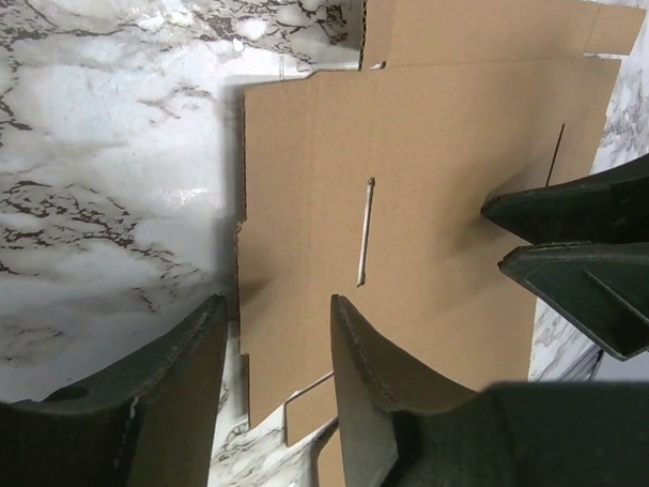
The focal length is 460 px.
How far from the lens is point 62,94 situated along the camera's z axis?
9.7 centimetres

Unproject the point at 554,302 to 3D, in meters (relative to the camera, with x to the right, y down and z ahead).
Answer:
(0.113, 0.029, 0.233)

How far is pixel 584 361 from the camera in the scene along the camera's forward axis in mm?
735

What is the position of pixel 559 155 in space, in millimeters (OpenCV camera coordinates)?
(160, -60, 325)

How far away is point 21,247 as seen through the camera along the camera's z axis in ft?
0.33

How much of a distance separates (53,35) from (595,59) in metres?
0.33

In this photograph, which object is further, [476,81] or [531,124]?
[531,124]

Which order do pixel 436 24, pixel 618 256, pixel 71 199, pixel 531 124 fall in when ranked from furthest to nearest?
pixel 531 124
pixel 618 256
pixel 436 24
pixel 71 199

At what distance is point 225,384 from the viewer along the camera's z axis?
166mm

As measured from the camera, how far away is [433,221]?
9.09 inches

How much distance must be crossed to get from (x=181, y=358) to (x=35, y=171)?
53 millimetres

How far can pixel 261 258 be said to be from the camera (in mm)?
155

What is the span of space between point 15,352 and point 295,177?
0.09 metres

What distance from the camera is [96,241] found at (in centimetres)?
11.4

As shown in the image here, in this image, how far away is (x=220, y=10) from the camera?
0.12 m

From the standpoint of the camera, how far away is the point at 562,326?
1.769 ft

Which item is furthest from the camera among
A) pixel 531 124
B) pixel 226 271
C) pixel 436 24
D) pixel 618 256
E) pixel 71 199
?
pixel 531 124

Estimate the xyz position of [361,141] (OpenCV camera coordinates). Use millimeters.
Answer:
(13, -38, 172)

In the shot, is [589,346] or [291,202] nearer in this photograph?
[291,202]

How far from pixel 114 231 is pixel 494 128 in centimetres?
19.9

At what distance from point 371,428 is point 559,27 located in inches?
10.39

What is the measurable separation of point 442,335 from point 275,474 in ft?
0.43

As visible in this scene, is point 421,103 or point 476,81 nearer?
point 421,103
